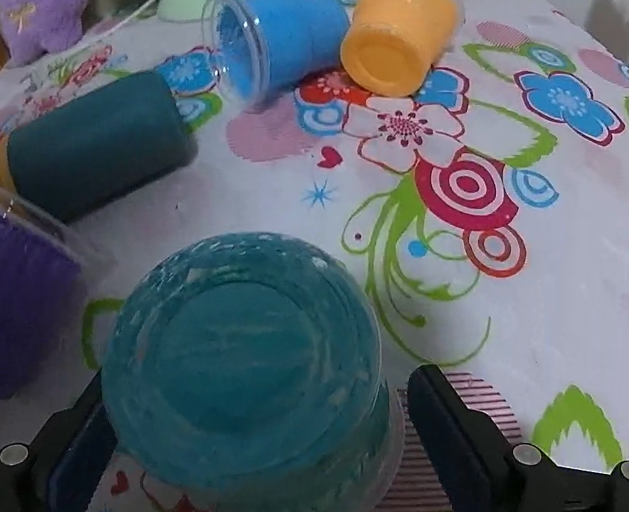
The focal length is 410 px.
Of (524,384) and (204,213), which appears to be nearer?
(524,384)

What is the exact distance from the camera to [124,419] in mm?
66

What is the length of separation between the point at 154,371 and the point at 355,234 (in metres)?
0.126

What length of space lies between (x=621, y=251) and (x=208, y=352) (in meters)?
0.196

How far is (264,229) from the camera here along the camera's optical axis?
189 mm

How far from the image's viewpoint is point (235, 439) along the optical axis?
64 millimetres

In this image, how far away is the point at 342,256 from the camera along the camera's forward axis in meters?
0.177

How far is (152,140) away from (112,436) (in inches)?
6.08

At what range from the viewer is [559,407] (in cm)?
12.8

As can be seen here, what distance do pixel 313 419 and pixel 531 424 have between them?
108 millimetres

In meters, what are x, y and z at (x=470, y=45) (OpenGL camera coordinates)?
(0.128, 0.166, -0.280)

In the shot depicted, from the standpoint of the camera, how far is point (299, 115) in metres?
0.239

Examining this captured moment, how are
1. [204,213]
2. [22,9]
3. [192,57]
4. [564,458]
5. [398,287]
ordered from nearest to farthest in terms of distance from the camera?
[564,458], [398,287], [204,213], [192,57], [22,9]

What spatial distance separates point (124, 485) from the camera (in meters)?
0.126

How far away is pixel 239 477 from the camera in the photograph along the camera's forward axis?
6.0cm

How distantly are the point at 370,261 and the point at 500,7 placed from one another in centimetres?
34.5

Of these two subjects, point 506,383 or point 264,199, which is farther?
point 264,199

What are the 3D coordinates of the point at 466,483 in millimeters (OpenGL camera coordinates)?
(35, -49, -75)

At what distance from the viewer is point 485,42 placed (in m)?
0.282

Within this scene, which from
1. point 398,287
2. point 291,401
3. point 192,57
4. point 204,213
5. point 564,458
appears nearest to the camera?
point 291,401

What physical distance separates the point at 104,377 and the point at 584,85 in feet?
1.121

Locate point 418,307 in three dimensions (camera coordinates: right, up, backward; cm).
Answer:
(4.2, -2.0, -15.9)

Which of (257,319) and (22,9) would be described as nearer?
(257,319)
